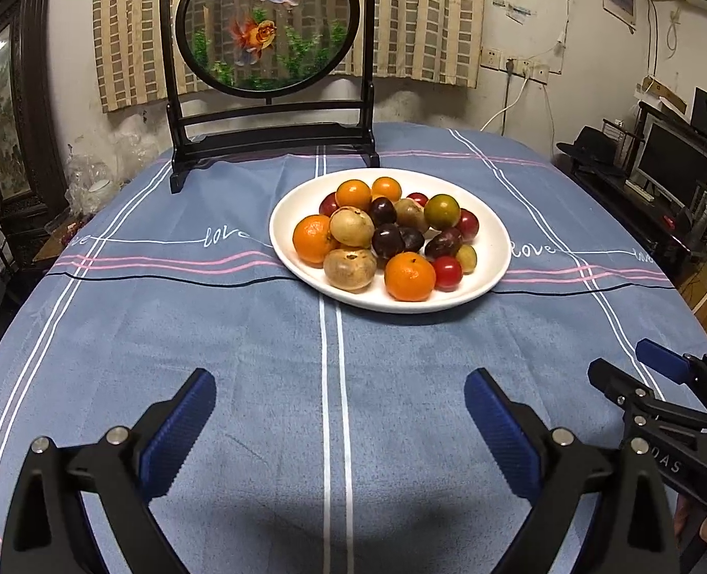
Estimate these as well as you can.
Operator: I want to know how far the black stand at pixel x=270, y=135 is from the white plate at pixel x=490, y=263. In millimeters, please.
Robot: Roughly 421 mm.
Operator: What margin of depth does the black stand at pixel x=270, y=135 have over the white plate at pixel x=490, y=263, in millimeters?
Robot: Roughly 195 mm.
Operator: In this image, which is closer: the spot at x=251, y=146 or the blue striped tablecloth at pixel x=237, y=346?
Robot: The blue striped tablecloth at pixel x=237, y=346.
Operator: If I'm looking through this camera, how far away is the spot at x=558, y=425, in millimeters?
Robot: Roughly 187 mm.
